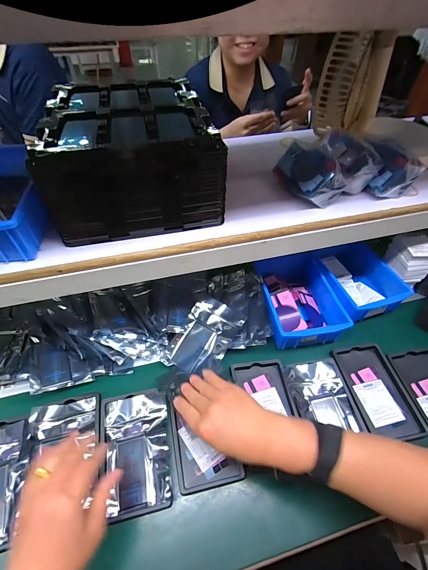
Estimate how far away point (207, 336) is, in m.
0.512
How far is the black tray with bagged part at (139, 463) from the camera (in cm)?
42.3
